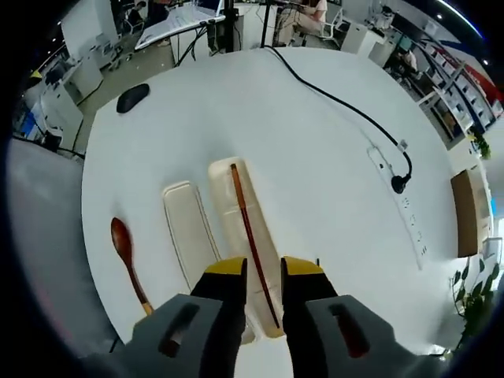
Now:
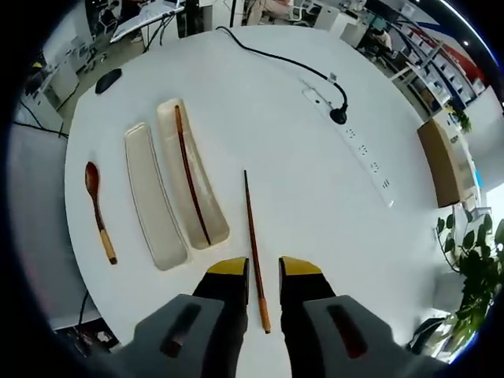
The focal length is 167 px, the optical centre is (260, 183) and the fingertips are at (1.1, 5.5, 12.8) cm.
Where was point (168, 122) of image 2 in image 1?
[225, 188]
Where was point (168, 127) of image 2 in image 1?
[224, 195]
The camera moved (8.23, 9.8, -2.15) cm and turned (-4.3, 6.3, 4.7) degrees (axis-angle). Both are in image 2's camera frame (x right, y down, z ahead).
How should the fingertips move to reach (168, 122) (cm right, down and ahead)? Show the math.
In image 1: (225, 188)
Lens distortion: too large to triangulate
Depth ≈ 23.3 cm
Right of the camera ≈ -15.3 cm
Down from the camera ≈ -10.1 cm
From the fingertips = (right, down, depth) − fingertips = (-15.3, -10.1, 23.3) − (1.1, 5.5, 12.8) = (-16.4, -15.6, 10.5) cm
Is that point where the fingertips would close? no
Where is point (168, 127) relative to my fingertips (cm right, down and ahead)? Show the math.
In image 1: (224, 195)
Lens distortion: too large to triangulate
Depth ≈ 23.1 cm
Right of the camera ≈ -15.2 cm
Down from the camera ≈ -9.2 cm
From the fingertips = (right, down, depth) − fingertips = (-15.2, -9.2, 23.1) − (1.1, 5.5, 12.8) = (-16.3, -14.7, 10.3) cm
Is that point where the fingertips would close? no
